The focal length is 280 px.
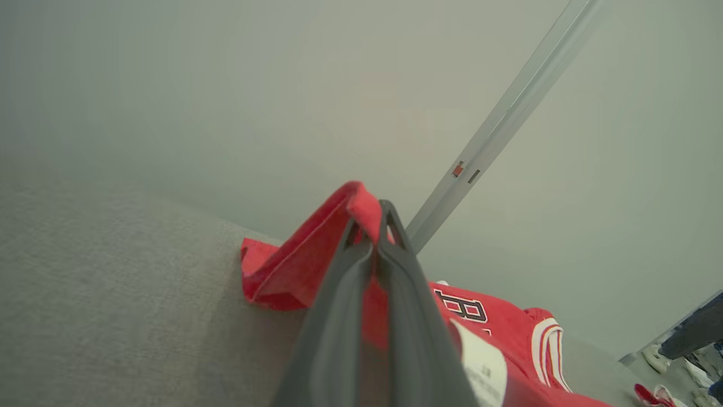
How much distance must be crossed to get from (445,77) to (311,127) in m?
0.260

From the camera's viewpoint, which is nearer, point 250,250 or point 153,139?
point 250,250

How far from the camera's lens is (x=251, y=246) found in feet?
0.925

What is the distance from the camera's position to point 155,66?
1.461ft

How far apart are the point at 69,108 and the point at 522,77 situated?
0.827m

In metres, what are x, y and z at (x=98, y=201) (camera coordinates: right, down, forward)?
(-0.236, 0.007, 0.237)

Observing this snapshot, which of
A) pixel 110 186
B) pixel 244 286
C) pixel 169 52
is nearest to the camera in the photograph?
pixel 244 286

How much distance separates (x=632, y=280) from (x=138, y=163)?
1.293 meters

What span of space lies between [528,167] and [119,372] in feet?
2.253

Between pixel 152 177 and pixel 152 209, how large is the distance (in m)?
0.346

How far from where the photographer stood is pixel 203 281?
8.74 inches

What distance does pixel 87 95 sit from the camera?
45.6 cm

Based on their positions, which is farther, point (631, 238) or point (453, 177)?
point (631, 238)

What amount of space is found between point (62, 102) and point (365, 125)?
54.2 centimetres

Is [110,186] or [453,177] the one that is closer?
[110,186]

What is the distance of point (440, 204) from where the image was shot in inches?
24.29

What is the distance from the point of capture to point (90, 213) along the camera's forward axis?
0.223 m

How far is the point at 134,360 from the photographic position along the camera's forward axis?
155 millimetres

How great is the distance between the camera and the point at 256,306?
0.228m

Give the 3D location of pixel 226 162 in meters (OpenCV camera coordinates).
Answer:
(-0.262, -0.061, 0.534)

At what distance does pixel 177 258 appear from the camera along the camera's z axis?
22.9 centimetres

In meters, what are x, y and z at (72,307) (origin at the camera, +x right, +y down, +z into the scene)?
(-0.180, 0.071, 0.160)

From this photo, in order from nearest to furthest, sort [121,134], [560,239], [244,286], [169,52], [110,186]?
[244,286], [110,186], [169,52], [121,134], [560,239]
